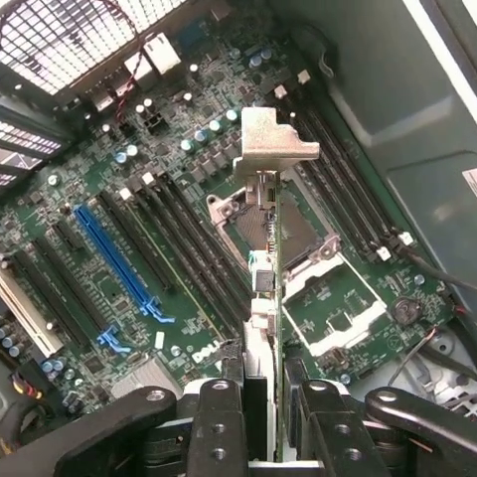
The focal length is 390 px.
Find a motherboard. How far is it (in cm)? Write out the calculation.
Position in the image: (110, 263)
Opposite edges: (41, 367), (358, 146)
Size in pixels = √((358 - 41)² + (367 - 146)²) = 386 px
Actual size ≈ 30.5 cm
Distance from the camera = focal length · actual size / size in pixels = 390 · 30.5 / 386 = 30.8 cm
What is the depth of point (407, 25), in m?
0.179
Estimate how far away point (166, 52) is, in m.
0.268
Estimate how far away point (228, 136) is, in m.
0.301
